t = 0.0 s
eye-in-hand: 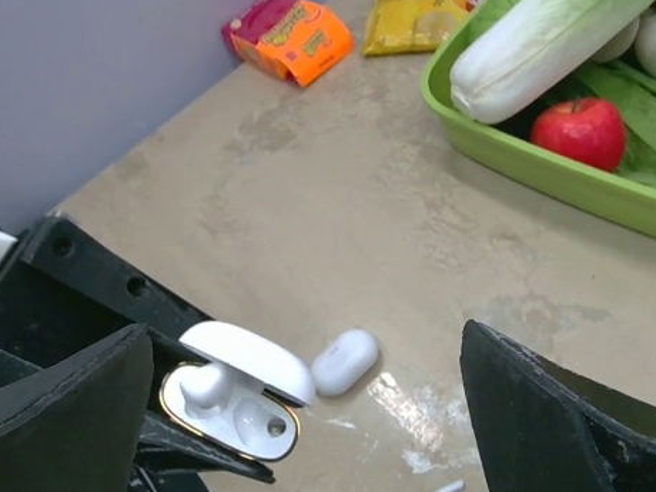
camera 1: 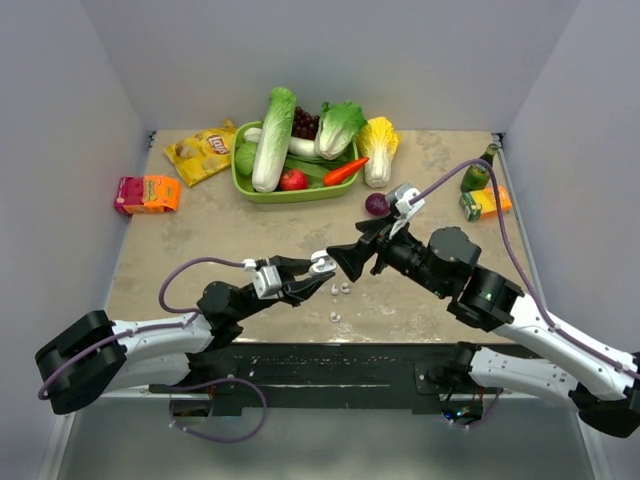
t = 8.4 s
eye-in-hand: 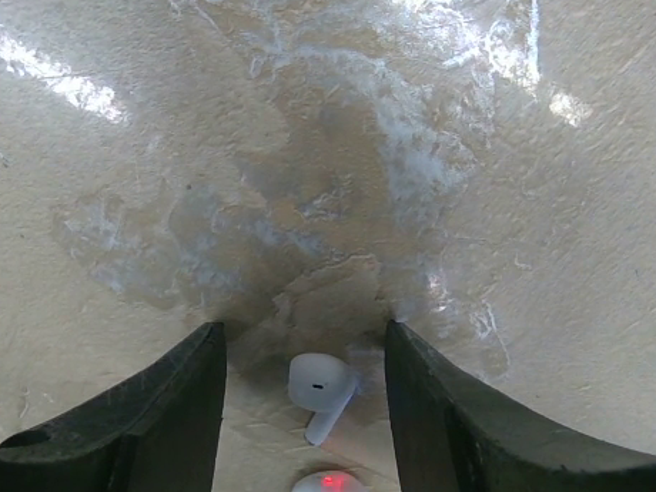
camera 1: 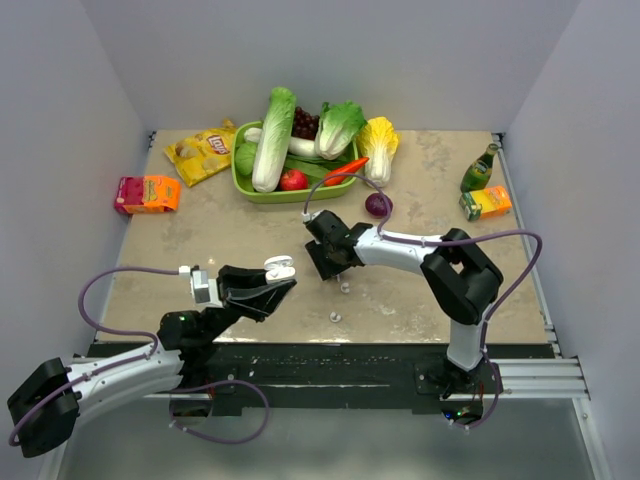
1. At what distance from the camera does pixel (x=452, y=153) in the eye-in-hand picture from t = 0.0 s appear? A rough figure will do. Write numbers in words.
six hundred five millimetres
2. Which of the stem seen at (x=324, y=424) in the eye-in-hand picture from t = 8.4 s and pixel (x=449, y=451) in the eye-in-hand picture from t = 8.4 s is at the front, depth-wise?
pixel (x=449, y=451) in the eye-in-hand picture from t = 8.4 s
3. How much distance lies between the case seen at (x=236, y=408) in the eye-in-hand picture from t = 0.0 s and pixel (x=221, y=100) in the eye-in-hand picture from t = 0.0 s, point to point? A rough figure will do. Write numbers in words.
six hundred twenty-two millimetres
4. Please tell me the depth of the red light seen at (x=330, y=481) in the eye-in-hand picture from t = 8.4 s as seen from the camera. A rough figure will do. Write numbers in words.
one hundred sixty-two millimetres
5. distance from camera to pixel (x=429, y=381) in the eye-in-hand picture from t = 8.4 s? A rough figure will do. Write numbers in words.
ninety-nine millimetres
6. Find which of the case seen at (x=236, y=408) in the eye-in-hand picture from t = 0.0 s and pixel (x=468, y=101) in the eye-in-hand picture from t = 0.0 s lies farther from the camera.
pixel (x=468, y=101) in the eye-in-hand picture from t = 0.0 s
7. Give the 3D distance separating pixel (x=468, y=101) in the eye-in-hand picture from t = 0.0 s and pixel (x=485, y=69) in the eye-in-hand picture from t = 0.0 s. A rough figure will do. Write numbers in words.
thirty millimetres
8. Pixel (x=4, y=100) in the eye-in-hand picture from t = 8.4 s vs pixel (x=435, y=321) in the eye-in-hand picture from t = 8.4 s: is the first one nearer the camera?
yes
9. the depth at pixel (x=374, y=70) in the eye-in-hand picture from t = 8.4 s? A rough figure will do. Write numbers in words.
one hundred twenty-five millimetres
